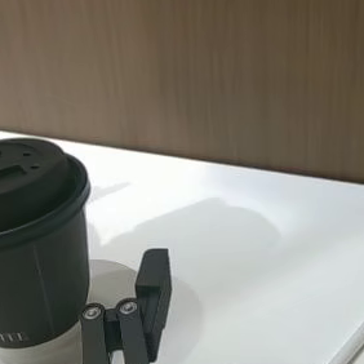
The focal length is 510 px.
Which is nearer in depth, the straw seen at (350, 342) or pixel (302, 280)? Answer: The straw seen at (350, 342).
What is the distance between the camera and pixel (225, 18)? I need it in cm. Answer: 40 centimeters.
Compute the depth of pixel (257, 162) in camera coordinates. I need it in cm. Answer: 46 centimeters.
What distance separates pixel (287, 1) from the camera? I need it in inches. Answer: 15 inches.
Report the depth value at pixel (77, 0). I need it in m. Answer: 0.45 meters.
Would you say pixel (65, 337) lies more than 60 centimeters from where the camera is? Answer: No.
